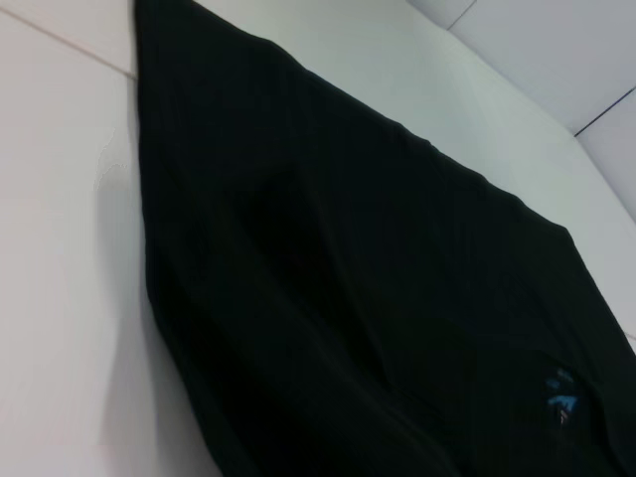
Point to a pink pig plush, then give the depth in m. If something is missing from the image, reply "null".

null

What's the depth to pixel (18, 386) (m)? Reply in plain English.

It's 0.178 metres away.

